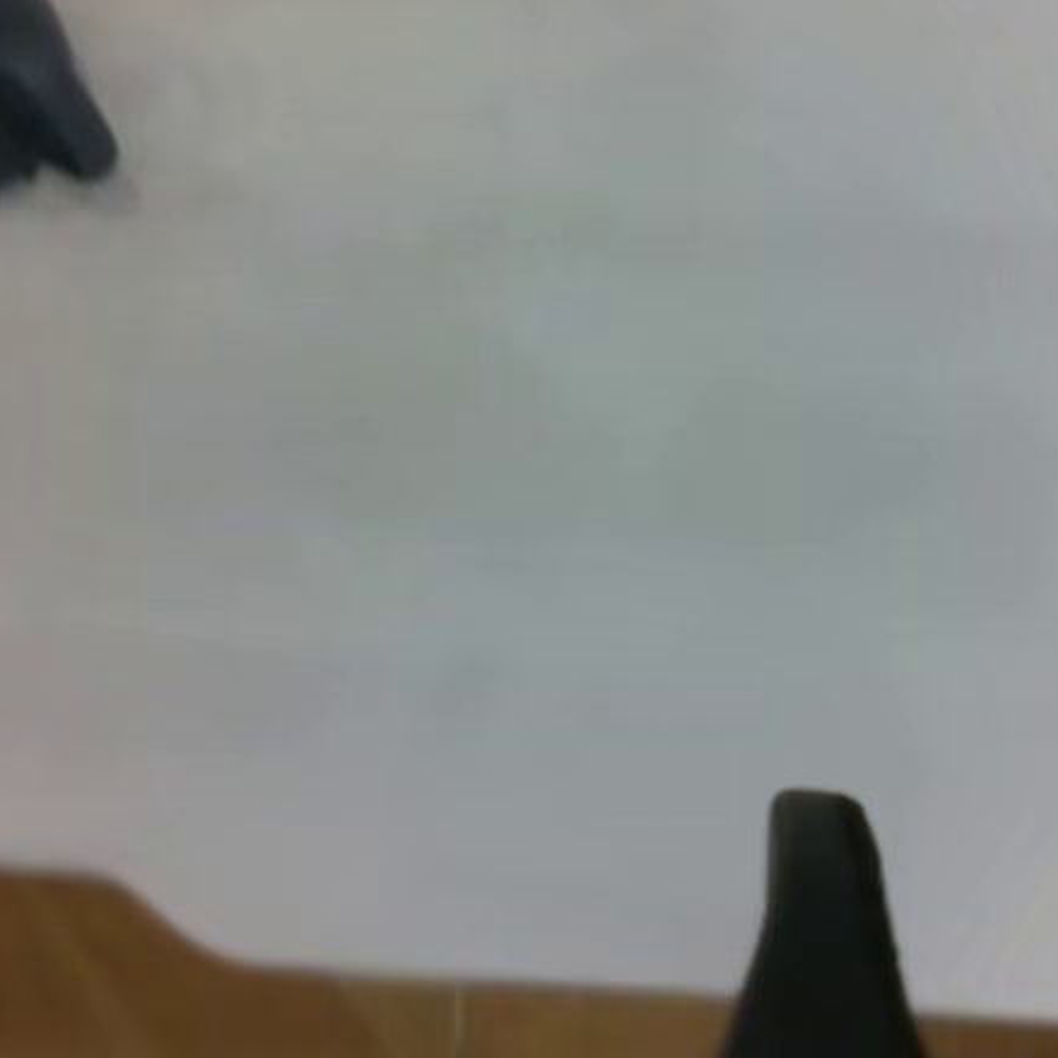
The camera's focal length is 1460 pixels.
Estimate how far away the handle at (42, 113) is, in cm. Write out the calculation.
Actual size ≈ 3.0 cm
Opposite edges: (13, 131), (86, 88)
Size in pixels = sqrt((86 - 13)^2 + (131 - 88)^2) = 85 px
Distance = focal length * actual size / size in pixels = 1460 * 3.0 / 85 = 51.5 cm
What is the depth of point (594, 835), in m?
0.45
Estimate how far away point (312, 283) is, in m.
0.52
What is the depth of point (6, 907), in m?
0.44
